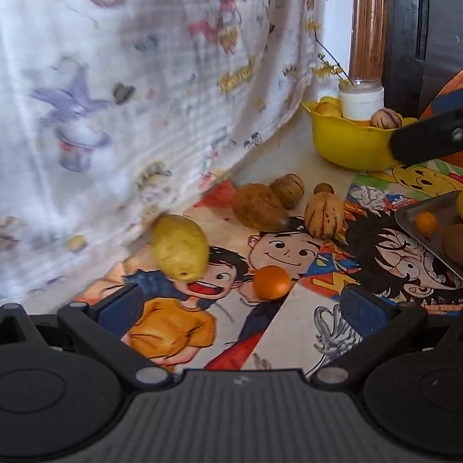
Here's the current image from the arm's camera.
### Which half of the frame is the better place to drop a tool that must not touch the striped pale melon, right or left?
left

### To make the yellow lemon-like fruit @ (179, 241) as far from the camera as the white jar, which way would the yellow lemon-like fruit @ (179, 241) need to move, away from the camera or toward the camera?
away from the camera

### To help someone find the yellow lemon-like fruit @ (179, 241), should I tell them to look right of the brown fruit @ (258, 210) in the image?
no

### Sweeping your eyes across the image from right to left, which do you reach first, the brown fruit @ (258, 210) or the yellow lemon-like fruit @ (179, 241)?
the brown fruit

